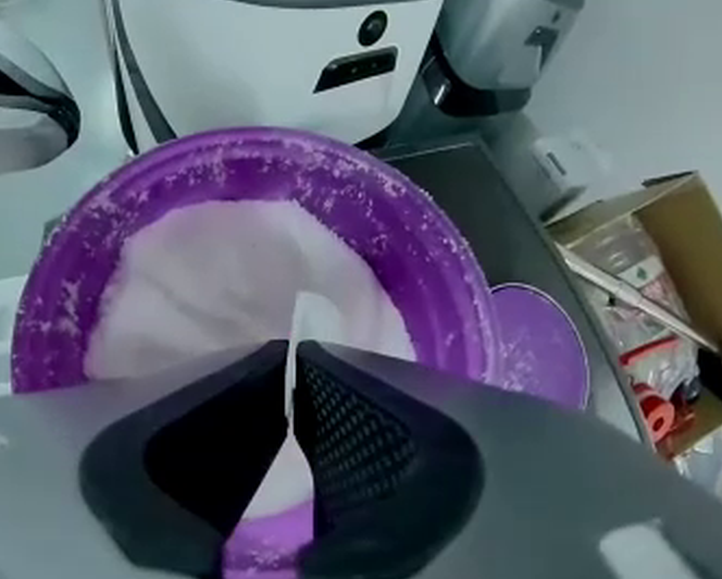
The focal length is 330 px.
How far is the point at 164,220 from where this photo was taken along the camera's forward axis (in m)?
0.13

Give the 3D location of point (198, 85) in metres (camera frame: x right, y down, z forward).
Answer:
(-0.192, -0.236, 0.307)

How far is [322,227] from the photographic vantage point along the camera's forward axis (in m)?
0.18

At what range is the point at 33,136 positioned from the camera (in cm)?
7.4

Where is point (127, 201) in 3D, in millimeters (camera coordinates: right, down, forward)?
(-90, -29, 104)

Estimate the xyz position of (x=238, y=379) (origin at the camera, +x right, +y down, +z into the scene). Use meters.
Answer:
(-0.034, 0.027, 0.092)

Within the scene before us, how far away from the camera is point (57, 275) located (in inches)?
3.36

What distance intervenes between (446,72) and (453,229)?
81.0cm

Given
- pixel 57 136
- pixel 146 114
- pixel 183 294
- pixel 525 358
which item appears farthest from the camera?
pixel 146 114

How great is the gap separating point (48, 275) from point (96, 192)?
3.4cm

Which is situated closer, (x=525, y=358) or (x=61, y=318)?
(x=61, y=318)

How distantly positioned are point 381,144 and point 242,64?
43.4cm

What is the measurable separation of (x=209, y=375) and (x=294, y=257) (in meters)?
0.09

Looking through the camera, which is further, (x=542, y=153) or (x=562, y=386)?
(x=542, y=153)

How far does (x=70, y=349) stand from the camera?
0.10 m

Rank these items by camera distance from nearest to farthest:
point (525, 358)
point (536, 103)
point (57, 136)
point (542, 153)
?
1. point (57, 136)
2. point (525, 358)
3. point (542, 153)
4. point (536, 103)

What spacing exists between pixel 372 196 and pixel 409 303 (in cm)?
5.9

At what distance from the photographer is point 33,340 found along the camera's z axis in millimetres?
80

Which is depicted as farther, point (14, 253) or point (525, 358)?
point (14, 253)

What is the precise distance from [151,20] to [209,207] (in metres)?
0.33

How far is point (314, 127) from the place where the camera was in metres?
0.45

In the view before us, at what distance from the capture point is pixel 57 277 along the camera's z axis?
8.6 centimetres

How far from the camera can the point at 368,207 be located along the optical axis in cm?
15.6
